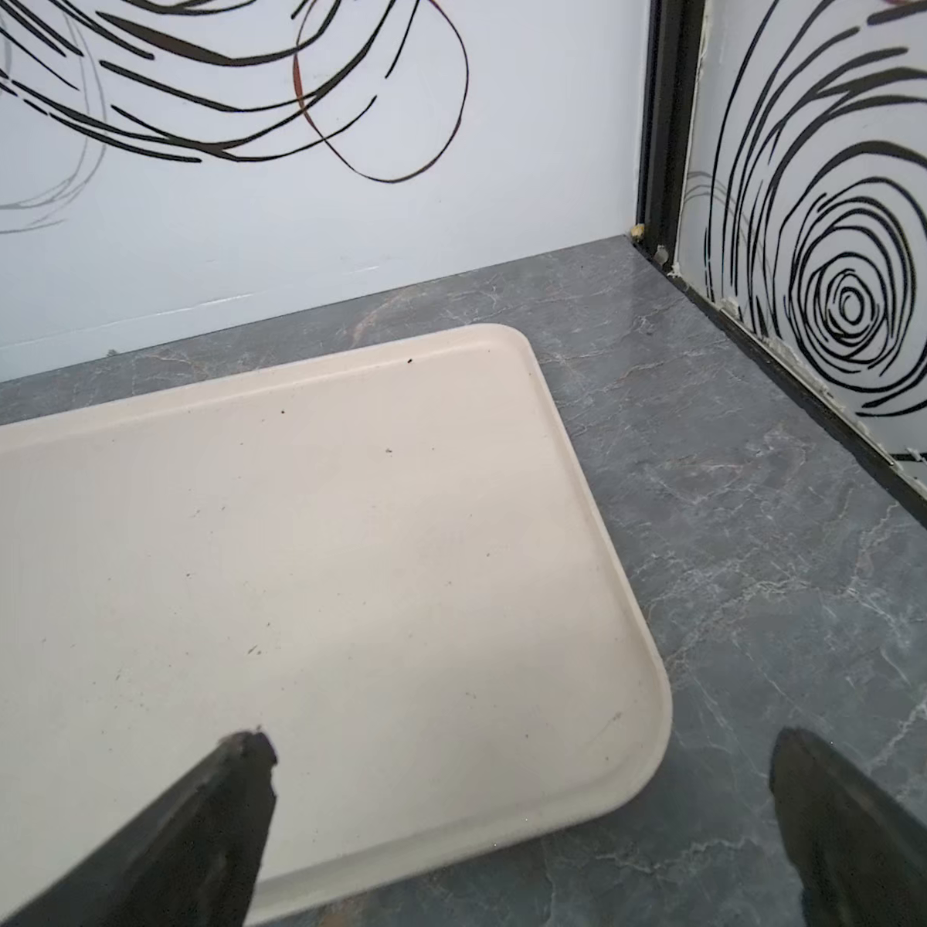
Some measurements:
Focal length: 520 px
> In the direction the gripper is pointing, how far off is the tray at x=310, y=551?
5.4 in
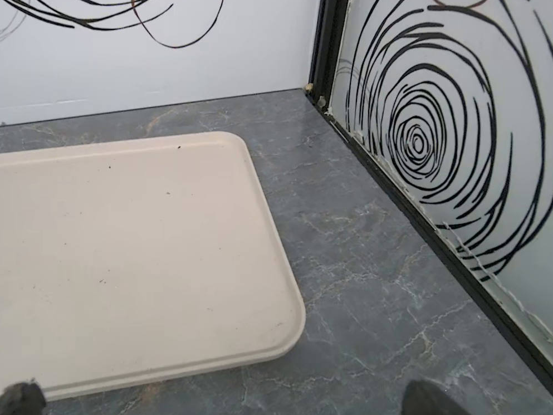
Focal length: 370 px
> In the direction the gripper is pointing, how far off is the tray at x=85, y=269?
7.6 in
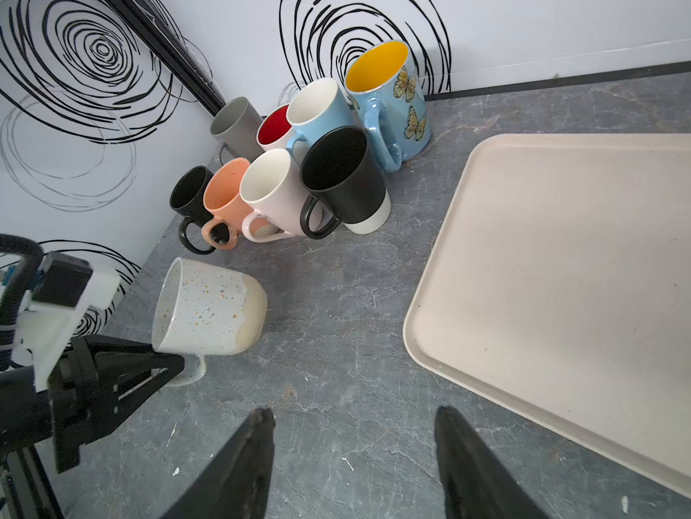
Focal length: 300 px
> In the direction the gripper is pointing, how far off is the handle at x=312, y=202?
10.2 in
